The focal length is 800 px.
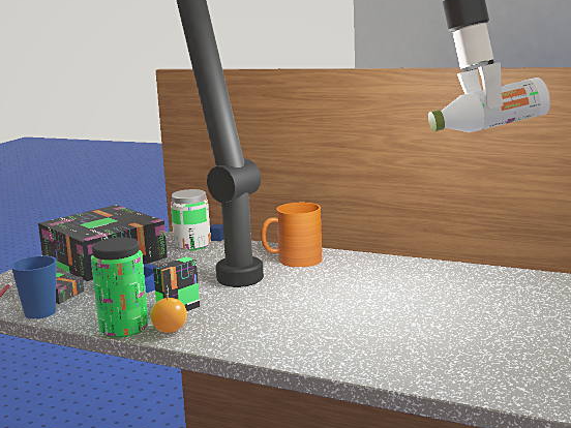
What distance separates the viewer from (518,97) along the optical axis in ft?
3.785

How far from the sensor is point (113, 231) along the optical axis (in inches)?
64.17

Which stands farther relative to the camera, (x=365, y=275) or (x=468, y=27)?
(x=365, y=275)

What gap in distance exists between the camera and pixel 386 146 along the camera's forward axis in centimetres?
191.2

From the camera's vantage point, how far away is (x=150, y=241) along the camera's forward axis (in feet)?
5.502

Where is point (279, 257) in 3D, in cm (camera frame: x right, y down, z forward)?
(-1.2, 9.0, 165.0)

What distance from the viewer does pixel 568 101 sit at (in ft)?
5.622

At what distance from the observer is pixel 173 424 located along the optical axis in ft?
8.088

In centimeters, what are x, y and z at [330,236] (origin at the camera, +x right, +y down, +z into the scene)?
(11.4, 5.6, 204.0)

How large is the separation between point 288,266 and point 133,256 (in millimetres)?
412

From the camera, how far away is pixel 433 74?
5.964 ft

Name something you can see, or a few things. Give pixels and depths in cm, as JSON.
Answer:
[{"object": "jar", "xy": [190, 219], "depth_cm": 172.8}, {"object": "box", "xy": [94, 227], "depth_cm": 165.7}, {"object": "mug", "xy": [297, 235], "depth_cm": 160.2}]

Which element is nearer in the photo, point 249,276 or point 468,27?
point 468,27

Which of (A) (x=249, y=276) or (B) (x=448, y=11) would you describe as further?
(A) (x=249, y=276)

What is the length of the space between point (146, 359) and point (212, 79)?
518 millimetres

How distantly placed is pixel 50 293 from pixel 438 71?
38.37 inches

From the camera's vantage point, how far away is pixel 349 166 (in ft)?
6.452

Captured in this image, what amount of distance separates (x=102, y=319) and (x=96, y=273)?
0.081 meters
